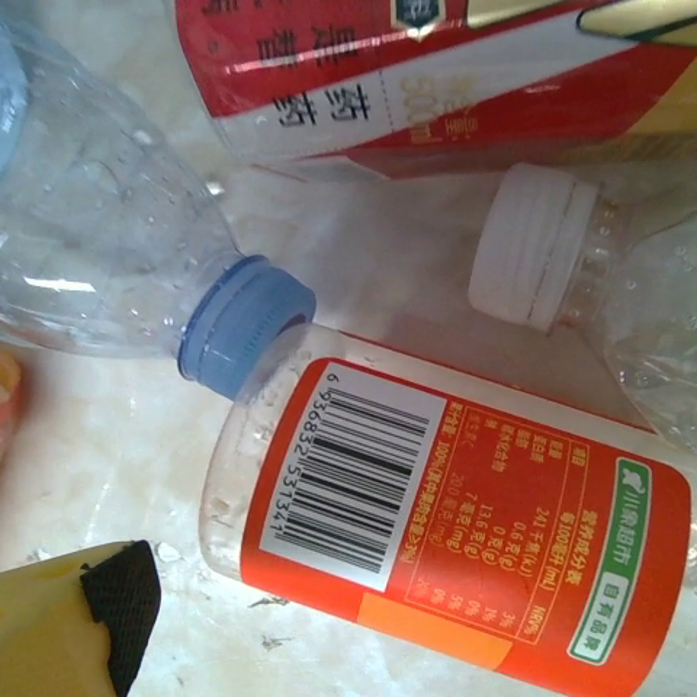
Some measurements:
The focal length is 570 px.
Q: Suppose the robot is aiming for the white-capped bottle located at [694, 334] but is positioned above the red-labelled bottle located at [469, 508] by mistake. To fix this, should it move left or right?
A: right
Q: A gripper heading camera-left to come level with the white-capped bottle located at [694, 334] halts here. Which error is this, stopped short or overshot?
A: overshot
